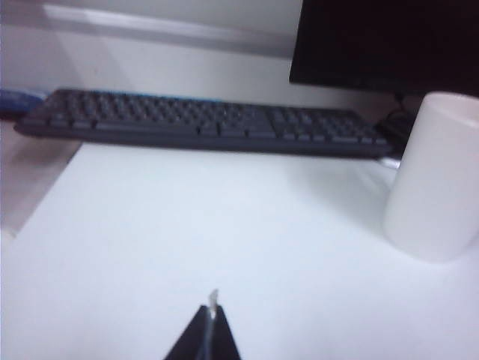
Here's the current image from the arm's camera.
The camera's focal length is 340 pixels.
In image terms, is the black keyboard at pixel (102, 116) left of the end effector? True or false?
True.
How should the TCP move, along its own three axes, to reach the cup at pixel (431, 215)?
Right by 15.9 centimeters, down by 8.1 centimeters, forward by 16.7 centimeters.
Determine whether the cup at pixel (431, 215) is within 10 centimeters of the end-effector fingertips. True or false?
False.
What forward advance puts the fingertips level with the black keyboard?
About 28.5 centimeters.
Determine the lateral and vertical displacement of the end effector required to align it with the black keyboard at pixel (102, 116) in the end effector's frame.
Left by 14.7 centimeters, down by 3.7 centimeters.
